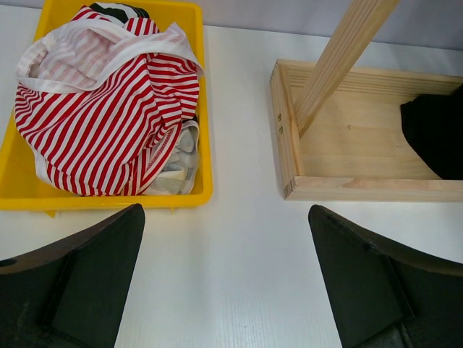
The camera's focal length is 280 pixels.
The TCP must translate sideways to align with the yellow bin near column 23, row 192, by 25.8 cm left.
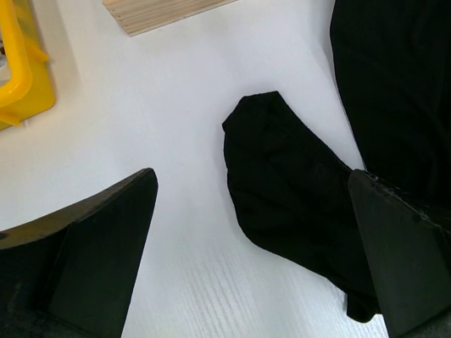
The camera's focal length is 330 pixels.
The TCP must translate sideways to align with the yellow bin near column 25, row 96, by 21.1 cm left.
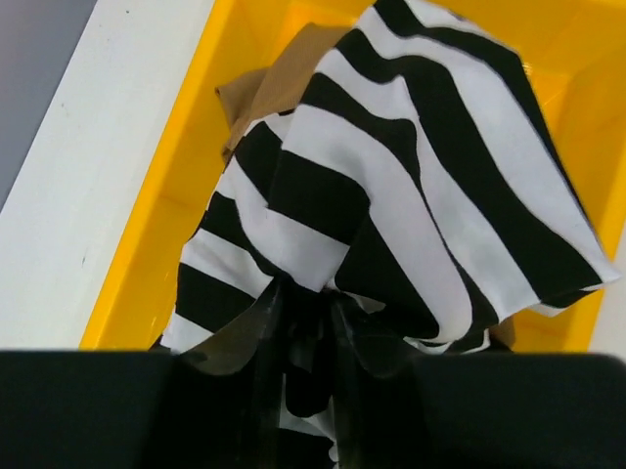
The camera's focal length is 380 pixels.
The TCP must translate sideways to align with the black-and-white striped garment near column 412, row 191, by 3.1 cm right.
